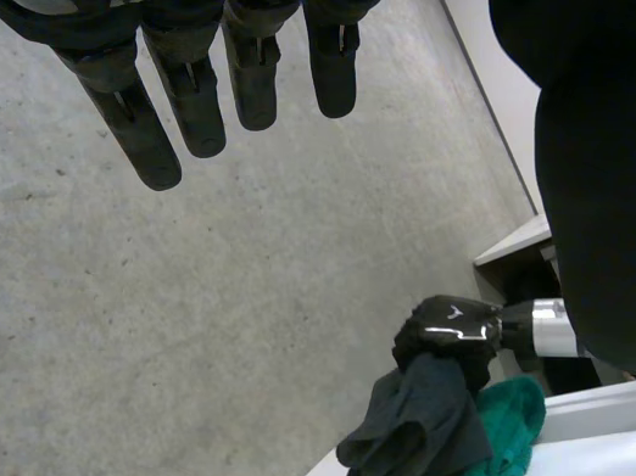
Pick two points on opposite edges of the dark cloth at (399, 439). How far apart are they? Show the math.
True size ≈ 16.3 cm
Opposite edges: (349, 468), (472, 397)
Size in pixels = sqrt((472 - 349)^2 + (468 - 397)^2) = 142 px
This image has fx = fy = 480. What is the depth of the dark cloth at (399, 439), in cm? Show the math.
Distance = focal length * true size / size in pixels = 480 * 16.3 / 142 = 55.1 cm
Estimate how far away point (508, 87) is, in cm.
235.1
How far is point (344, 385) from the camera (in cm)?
99.0
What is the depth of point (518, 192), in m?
2.46
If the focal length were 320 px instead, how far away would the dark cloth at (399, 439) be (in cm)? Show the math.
Distance = focal length * true size / size in pixels = 320 * 16.3 / 142 = 36.7 cm
